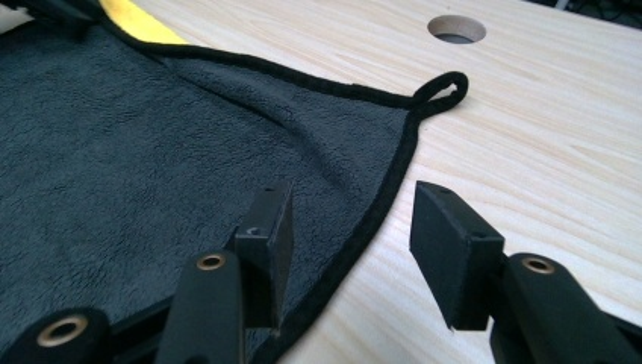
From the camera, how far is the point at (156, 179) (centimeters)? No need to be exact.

Around 20 centimeters.

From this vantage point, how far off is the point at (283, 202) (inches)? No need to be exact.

It's about 4 inches away.

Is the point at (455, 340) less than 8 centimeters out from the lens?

Nope.

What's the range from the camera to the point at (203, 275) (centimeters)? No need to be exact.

The point at (203, 275) sits about 7 centimeters away.

